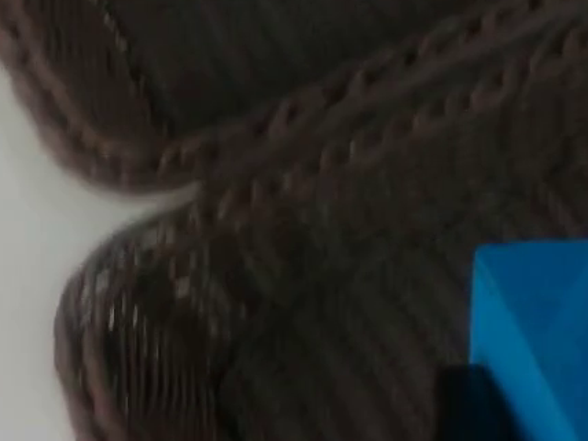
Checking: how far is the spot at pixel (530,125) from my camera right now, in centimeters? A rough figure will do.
Maybe 30 centimeters.
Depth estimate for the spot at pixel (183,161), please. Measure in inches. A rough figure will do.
The camera is 10 inches from the spot at pixel (183,161).
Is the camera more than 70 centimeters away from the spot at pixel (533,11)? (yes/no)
No
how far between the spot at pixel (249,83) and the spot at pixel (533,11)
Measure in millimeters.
Around 110 millimeters, point to point.
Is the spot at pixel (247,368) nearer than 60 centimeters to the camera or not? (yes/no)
Yes
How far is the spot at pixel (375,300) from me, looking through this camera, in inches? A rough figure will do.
About 12 inches from the camera.
